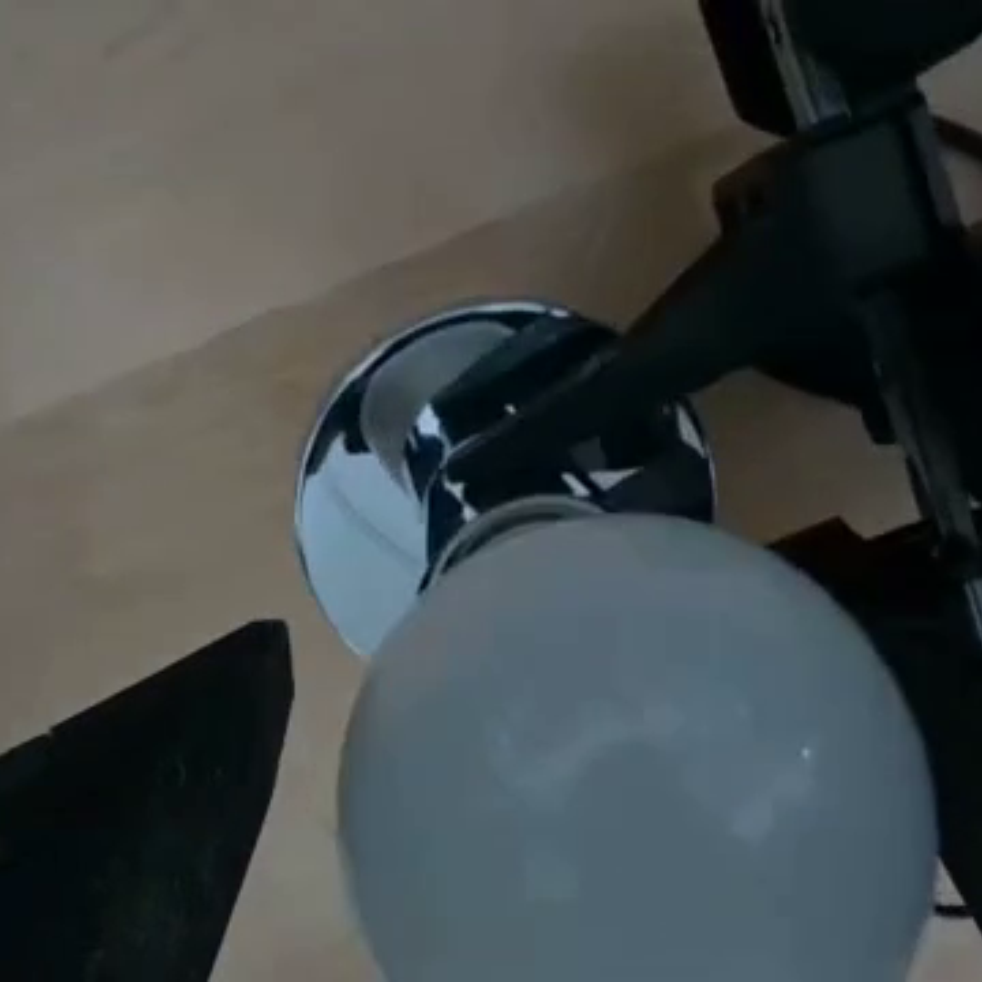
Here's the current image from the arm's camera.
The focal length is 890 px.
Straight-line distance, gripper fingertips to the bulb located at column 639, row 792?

approx. 31 millimetres

